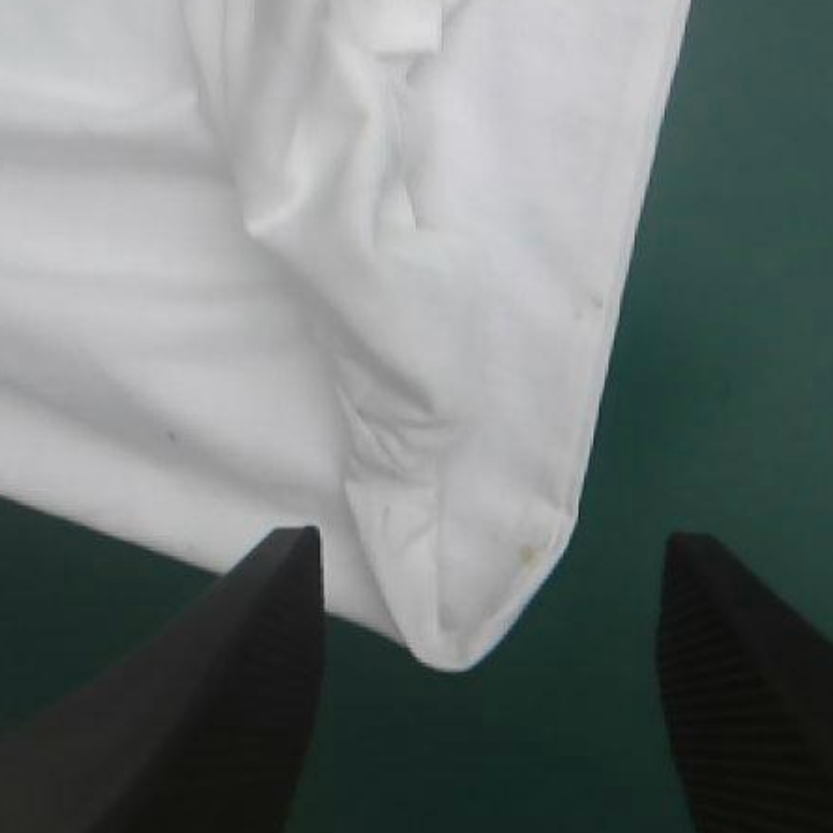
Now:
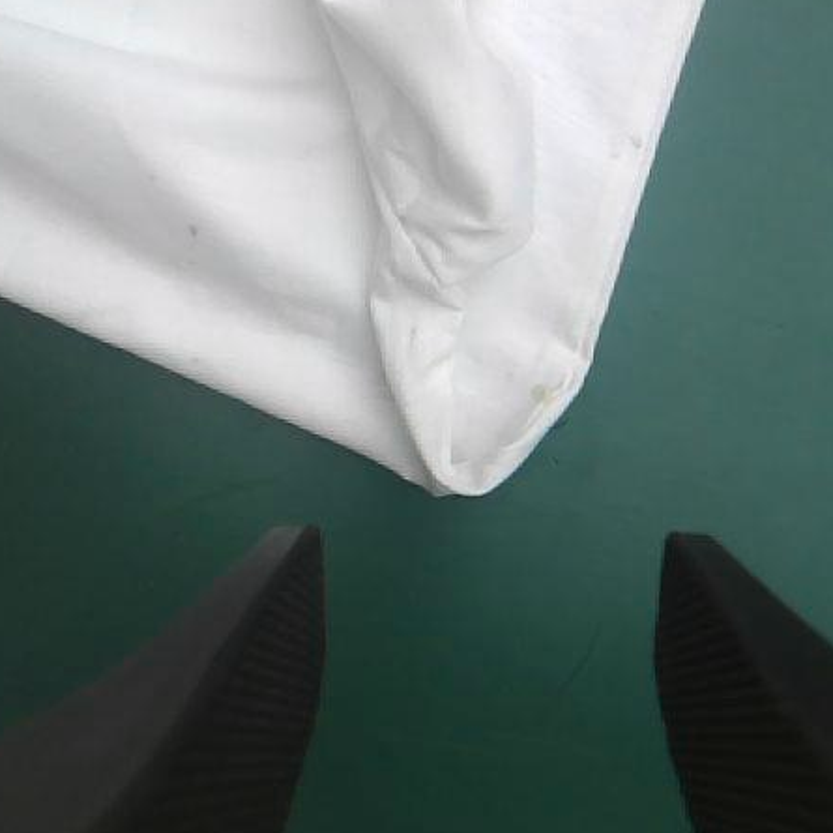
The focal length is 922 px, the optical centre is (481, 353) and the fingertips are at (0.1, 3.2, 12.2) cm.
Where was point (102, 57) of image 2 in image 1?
[73, 287]
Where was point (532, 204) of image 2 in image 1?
[491, 378]
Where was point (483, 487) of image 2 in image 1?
[467, 664]
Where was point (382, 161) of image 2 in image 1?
[334, 361]
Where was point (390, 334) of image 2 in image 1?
[364, 515]
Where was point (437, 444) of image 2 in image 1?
[419, 622]
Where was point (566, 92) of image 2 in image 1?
[521, 260]
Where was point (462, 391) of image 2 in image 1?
[451, 555]
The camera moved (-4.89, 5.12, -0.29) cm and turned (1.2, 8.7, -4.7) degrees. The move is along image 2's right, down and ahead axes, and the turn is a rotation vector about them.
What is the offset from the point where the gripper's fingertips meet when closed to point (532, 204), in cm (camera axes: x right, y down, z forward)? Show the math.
In image 1: (491, 378)
Lens distortion: small
With the camera's turn undone = (491, 378) rotated by (-1.2, -8.7, 4.7) degrees = (347, 393)
Disparity in y = 393 - 204 = 189 px
Pixels from centre = 393 - 353 = 40 px
Depth = (focal length * move down - pixels from centre * move ahead) / disparity = (922 * 5.12 - 40 * (-0.29)) / 189 = (4720.64 - (-11.6)) / 189 = 4732.24 / 189 = 25.0 cm
Right of the camera = (x - centre x) * depth / focal length = (532 - 481) * 25.0 / 922 = 1.4 cm
Down from the camera = (y - centre y) * depth / focal length = (204 - 353) * 25.0 / 922 = -4.0 cm
Offset = (right, down, depth) - fingertips = (1.4, -4.0, 25.0) - (0.1, 3.2, 12.2) = (1.3, -7.2, 12.8) cm
Would the fingertips close on that exact spot? no
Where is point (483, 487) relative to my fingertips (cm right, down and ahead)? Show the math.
In image 1: (467, 664)
Lens distortion: small
With the camera's turn undone = (467, 664) rotated by (-1.2, -8.7, 4.7) degrees = (298, 683)
Disparity in y = 683 - 487 = 196 px
Pixels from centre = 683 - 353 = 330 px
Depth = (focal length * move down - pixels from centre * move ahead) / disparity = (922 * 5.12 - 330 * (-0.29)) / 196 = (4720.64 - (-95.7)) / 196 = 4816.34 / 196 = 24.6 cm
Right of the camera = (x - centre x) * depth / focal length = (483 - 481) * 24.6 / 922 = 0.1 cm
Down from the camera = (y - centre y) * depth / focal length = (487 - 353) * 24.6 / 922 = 3.6 cm
Offset = (right, down, depth) - fingertips = (0.1, 3.6, 24.6) - (0.1, 3.2, 12.2) = (0.0, 0.4, 12.4) cm
Would the fingertips close on that exact spot? no
